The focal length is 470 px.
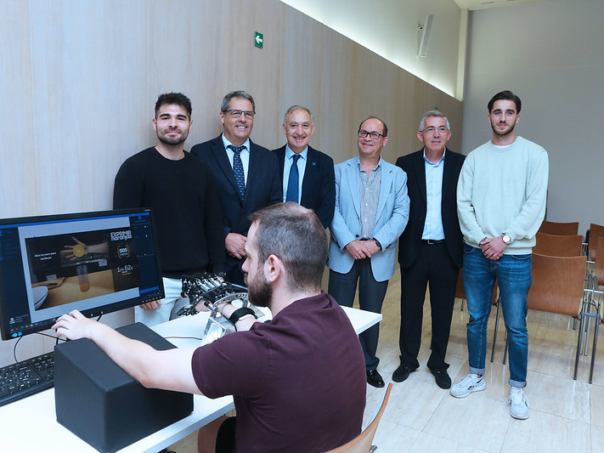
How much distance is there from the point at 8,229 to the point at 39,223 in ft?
0.30

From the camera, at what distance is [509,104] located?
2.87 m

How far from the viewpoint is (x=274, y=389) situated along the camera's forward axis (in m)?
1.08

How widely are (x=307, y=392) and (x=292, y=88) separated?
320cm

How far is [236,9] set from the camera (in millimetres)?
3220

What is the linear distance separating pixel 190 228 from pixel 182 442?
3.67ft

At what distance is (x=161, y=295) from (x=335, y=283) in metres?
1.63

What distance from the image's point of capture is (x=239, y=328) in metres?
1.59

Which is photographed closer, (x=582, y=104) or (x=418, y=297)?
(x=418, y=297)

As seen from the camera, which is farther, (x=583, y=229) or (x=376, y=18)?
(x=583, y=229)

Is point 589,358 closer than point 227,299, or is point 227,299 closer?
point 227,299

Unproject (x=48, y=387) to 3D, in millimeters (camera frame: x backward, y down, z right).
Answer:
(-1387, 476, -751)

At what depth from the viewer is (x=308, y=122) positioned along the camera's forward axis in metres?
3.08

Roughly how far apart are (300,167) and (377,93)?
2.67 meters

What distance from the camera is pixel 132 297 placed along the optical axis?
168 centimetres

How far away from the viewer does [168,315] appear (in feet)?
8.05

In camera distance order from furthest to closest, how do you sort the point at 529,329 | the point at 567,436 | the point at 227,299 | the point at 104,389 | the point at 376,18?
1. the point at 376,18
2. the point at 529,329
3. the point at 567,436
4. the point at 227,299
5. the point at 104,389

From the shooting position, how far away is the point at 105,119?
8.12 feet

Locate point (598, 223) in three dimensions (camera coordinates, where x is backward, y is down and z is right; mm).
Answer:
(-7697, -41, 4736)

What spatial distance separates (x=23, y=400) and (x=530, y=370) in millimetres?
3311

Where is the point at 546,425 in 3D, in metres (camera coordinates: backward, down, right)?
(-2.75, 1.14, 1.40)

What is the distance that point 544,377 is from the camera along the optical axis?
3371mm

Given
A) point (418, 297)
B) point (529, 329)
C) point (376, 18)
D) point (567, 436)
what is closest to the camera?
point (567, 436)
